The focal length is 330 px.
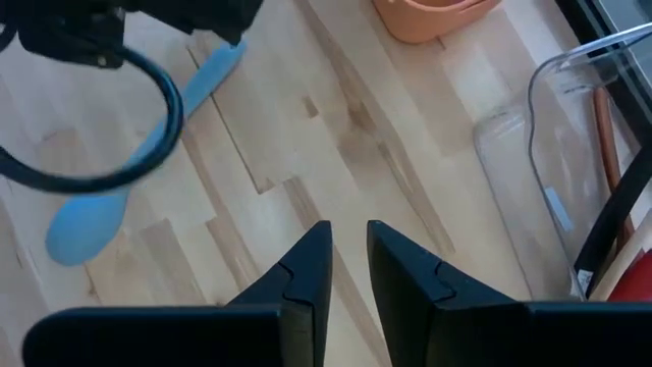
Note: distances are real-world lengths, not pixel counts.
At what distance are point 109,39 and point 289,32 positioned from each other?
184 mm

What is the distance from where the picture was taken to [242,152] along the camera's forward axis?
323 millimetres

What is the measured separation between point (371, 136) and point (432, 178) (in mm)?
72

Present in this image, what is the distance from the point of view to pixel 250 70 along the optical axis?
0.330 m

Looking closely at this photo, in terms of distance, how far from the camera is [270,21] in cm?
33.5

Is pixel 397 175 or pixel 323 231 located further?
pixel 397 175

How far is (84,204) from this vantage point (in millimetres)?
314

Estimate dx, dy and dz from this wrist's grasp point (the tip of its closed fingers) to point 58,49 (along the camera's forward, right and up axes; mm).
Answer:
(71, -156, 92)

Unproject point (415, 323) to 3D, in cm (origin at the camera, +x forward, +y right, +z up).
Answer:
(7.1, 1.9, -3.0)

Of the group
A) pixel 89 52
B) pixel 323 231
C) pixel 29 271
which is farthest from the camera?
pixel 29 271

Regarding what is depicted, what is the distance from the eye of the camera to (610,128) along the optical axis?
321mm

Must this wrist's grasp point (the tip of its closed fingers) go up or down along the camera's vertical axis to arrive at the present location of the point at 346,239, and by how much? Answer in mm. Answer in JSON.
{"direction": "down", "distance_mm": 34}

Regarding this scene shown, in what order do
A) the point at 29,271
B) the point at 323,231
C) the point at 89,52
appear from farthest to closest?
1. the point at 29,271
2. the point at 89,52
3. the point at 323,231

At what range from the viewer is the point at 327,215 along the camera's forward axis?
0.318m

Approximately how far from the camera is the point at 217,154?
0.322 meters

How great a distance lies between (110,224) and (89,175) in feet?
0.175

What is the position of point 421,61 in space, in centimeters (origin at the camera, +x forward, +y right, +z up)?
(33.3, 9.7, 12.2)

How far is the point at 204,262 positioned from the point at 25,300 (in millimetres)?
169

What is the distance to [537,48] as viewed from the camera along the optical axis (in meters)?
0.336

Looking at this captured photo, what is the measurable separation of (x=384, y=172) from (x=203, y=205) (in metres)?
0.176

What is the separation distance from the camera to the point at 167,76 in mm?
325

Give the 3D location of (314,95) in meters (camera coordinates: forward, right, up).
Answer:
(0.329, -0.010, 0.087)

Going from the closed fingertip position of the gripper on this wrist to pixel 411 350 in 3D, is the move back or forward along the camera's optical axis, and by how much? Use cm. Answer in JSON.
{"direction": "back", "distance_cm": 3.6}

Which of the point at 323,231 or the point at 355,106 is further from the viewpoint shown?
the point at 355,106

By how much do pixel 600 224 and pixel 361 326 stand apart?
9.02 inches

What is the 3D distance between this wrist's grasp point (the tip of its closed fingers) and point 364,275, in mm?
216
